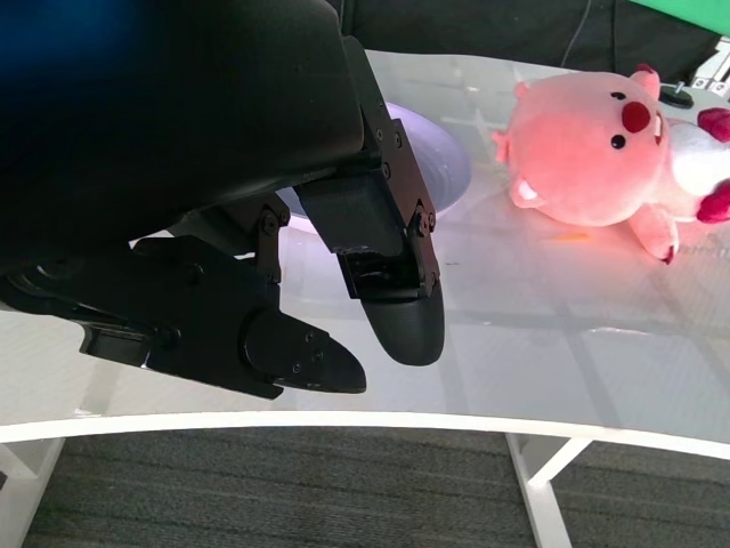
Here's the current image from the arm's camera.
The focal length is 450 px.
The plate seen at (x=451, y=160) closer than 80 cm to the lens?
Yes.
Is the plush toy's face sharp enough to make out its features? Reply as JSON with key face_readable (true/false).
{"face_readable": true}
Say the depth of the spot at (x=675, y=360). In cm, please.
28.4 cm.
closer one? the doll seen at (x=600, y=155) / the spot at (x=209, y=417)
The spot at (x=209, y=417).
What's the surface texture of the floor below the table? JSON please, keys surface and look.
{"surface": "floor", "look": "dark grey, carpet-like with faint lines"}
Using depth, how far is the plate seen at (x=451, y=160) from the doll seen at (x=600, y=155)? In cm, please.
11.0 cm.
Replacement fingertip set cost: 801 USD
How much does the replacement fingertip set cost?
The replacement fingertip set costs 801 USD.
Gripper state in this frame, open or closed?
The gripper is open, with a gap between the fingertips.
